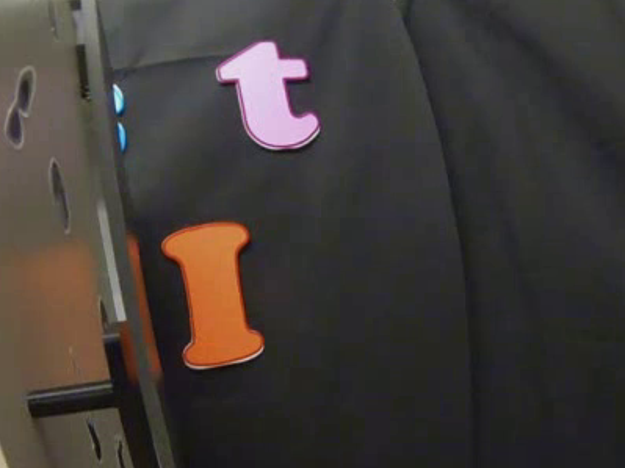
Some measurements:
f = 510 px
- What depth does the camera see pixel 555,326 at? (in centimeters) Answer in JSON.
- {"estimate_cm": 88.2}
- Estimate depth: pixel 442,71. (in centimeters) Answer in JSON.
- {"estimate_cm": 104.3}
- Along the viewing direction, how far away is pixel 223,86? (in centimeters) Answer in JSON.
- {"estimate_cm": 94.9}
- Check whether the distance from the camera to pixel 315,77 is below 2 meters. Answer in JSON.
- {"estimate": true}
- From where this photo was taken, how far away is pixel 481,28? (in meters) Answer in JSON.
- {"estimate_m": 0.982}
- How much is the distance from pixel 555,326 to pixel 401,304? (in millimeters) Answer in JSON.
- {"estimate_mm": 304}
